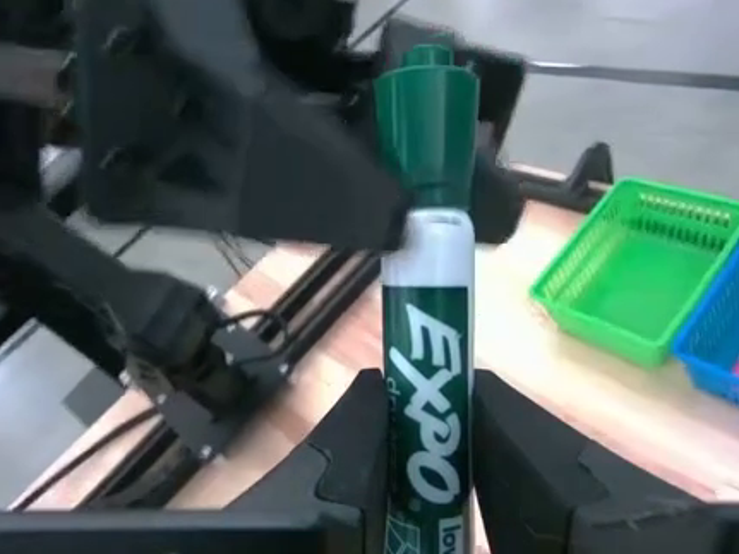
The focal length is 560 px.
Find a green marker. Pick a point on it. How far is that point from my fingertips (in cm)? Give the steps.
Where the fingertips would meet: at (428, 390), depth ≈ 10.9 cm
Green marker: at (427, 93), depth ≈ 9.2 cm
Forward = object depth - fingertip depth = 9.2 - 10.9 = -1.7 cm
Right of the fingertips ≈ -0.2 cm
Down from the fingertips ≈ -5.2 cm
Distance = √(forward² + right² + down²) = √((-1.7)² + (-0.2)² + (-5.2)²) = 5.5 cm
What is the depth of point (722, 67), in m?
1.880
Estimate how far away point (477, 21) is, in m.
2.807
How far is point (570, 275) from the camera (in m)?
0.484
